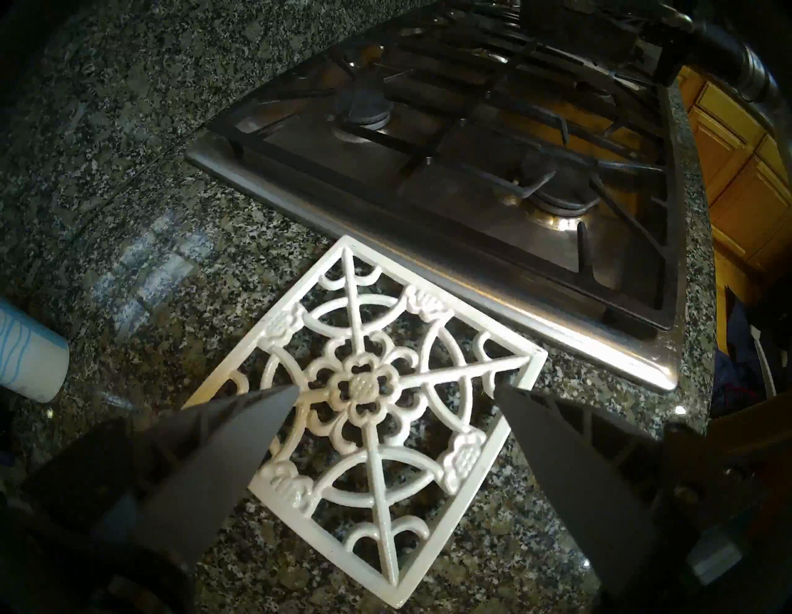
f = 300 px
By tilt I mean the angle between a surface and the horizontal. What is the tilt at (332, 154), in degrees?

2

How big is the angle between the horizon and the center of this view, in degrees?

63

